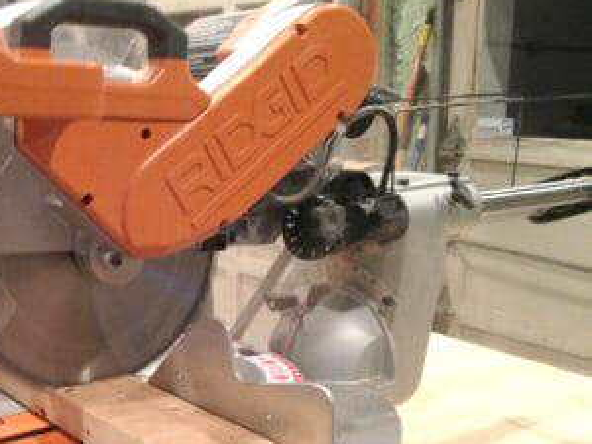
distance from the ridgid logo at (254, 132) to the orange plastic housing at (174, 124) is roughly 0.3 ft
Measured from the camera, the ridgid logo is 4.7 ft away.
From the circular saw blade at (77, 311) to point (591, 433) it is 2.3 ft.
